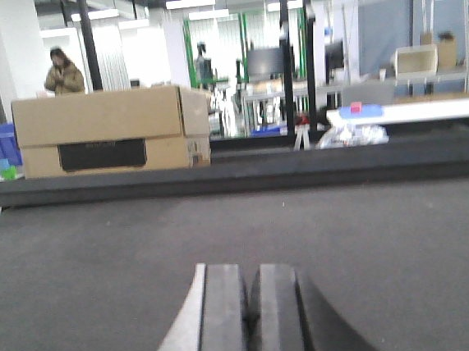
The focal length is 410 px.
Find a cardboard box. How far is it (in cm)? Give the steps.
Position in the image: (138, 129)
Endpoints: (17, 139), (208, 124)
Size in the image = √((208 − 17)² + (139 − 124)²) = 192 px
Physical size ≈ 51.5 cm
Depth = focal length × physical size ÷ size in the image = 410 × 51.5 ÷ 192 = 110.0 cm
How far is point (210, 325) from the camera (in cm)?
8.9
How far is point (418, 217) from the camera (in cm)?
76.6
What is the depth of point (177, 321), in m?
0.093
